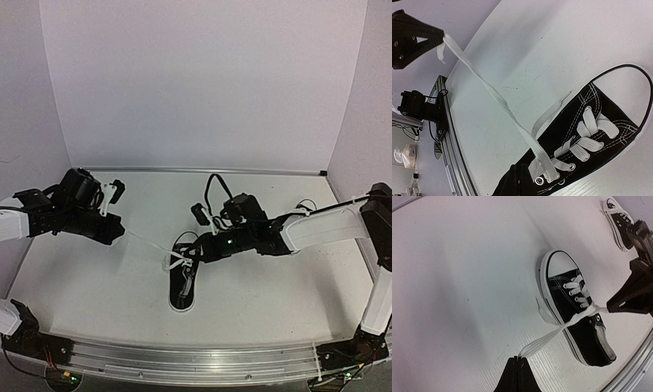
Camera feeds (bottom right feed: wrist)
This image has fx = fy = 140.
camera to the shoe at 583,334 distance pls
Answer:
approximately 0.231 metres
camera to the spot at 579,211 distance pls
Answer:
approximately 0.374 metres
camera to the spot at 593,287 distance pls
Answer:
approximately 0.303 metres
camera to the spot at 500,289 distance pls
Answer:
approximately 0.262 metres
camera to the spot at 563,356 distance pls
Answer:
approximately 0.249 metres
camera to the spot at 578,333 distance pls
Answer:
approximately 0.234 metres
